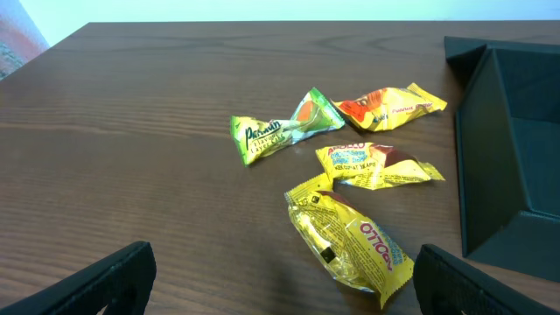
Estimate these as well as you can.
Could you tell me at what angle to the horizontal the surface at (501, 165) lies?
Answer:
approximately 89°
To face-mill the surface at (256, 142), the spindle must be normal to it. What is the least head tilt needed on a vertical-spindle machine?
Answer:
approximately 44°
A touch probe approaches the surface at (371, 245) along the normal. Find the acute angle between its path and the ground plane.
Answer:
approximately 79°
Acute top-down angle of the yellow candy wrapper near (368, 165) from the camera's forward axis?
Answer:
approximately 79°
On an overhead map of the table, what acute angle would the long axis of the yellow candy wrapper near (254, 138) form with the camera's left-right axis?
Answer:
approximately 26°
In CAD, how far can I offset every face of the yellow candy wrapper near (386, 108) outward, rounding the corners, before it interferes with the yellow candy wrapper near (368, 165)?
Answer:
approximately 1.5 inches
